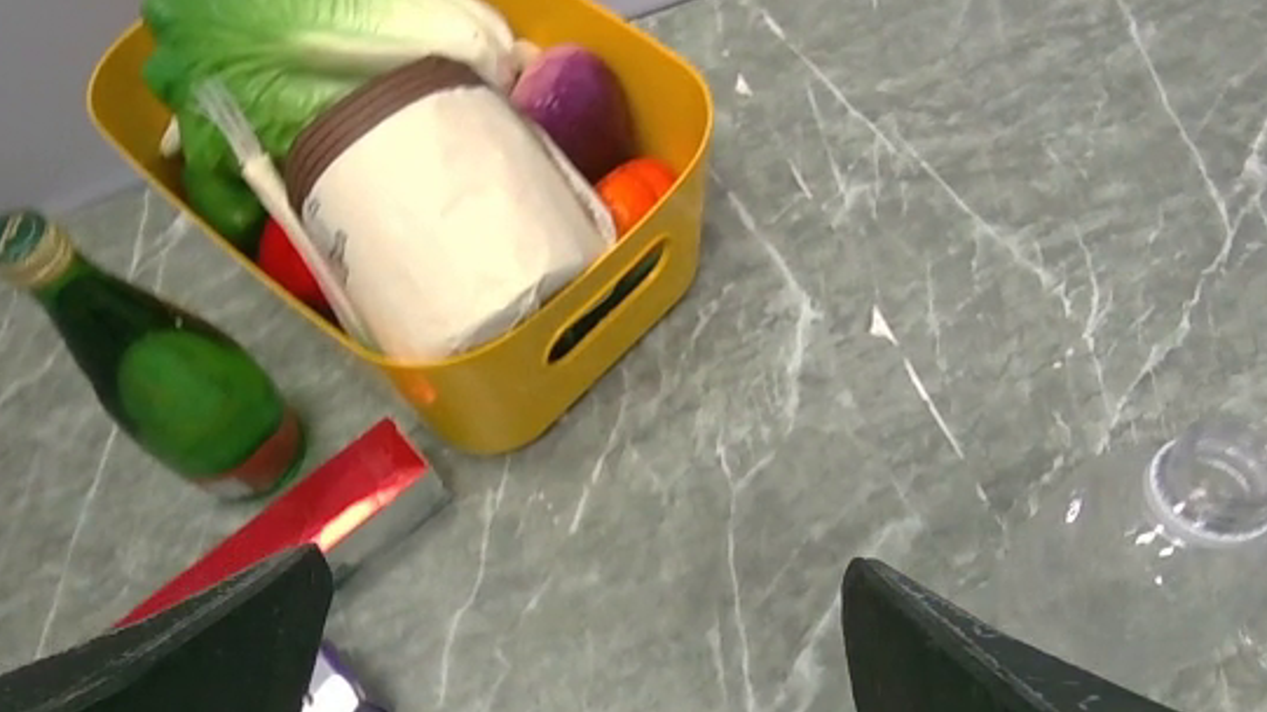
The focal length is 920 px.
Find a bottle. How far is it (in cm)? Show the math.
Position in the image: (169, 378)
Edge pixels: (98, 394), (182, 310)
Size in the image = sqrt((182 - 98)^2 + (394 - 310)^2) = 119 px
Actual size: about 5.2 cm
Distance = focal length * actual size / size in the image = 920 * 5.2 / 119 = 40.2 cm
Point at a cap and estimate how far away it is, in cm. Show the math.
Position in the image: (24, 247)
Edge pixels: (1, 273), (51, 223)
Size in the image = sqrt((51 - 1)^2 + (273 - 223)^2) = 71 px
Actual size: about 2.5 cm
Distance = focal length * actual size / size in the image = 920 * 2.5 / 71 = 32.4 cm
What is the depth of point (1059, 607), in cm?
37.8
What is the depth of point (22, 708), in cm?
8.2
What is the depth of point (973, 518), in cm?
43.6
